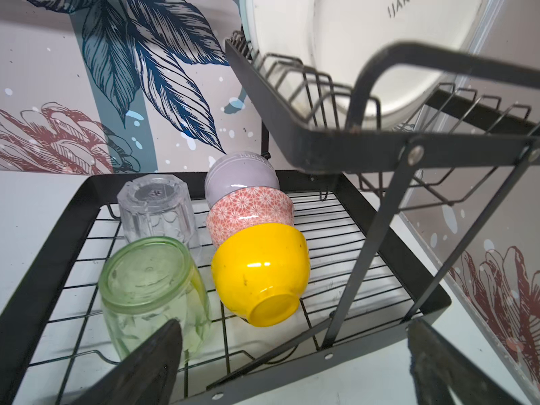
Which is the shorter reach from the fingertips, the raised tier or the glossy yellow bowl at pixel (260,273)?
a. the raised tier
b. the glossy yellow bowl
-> a
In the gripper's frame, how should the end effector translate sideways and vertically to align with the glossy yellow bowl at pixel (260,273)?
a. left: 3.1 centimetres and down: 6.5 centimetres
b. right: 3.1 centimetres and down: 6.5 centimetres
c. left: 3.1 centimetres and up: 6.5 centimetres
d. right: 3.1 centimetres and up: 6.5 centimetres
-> a
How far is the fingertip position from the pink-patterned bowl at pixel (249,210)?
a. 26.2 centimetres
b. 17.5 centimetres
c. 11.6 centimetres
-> b
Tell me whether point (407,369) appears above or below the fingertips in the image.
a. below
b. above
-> a
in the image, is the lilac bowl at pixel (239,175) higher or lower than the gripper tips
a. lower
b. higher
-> b
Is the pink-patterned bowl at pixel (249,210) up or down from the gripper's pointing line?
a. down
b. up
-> a
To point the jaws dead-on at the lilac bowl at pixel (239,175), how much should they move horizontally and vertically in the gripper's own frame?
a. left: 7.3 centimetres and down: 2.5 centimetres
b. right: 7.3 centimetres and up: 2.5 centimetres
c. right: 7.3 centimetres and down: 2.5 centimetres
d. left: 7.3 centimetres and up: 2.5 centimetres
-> a
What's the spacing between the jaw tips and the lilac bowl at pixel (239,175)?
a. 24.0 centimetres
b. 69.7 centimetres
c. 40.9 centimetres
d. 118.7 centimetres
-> a
